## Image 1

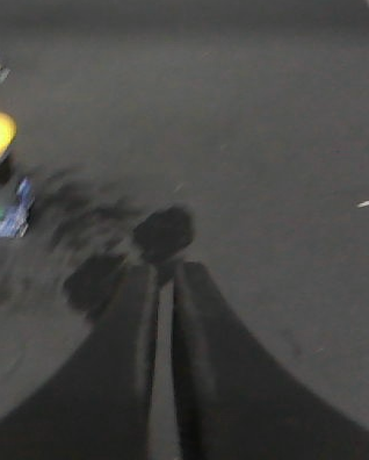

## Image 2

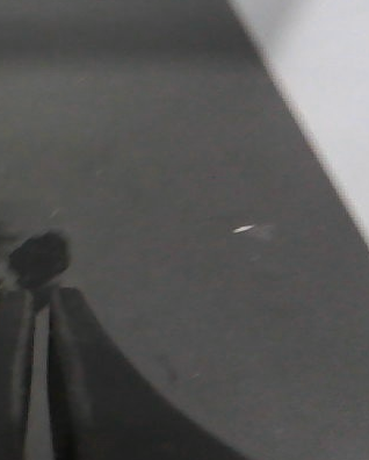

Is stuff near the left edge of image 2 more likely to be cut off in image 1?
No.
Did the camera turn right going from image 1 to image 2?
Yes.
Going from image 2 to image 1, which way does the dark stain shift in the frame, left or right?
Right.
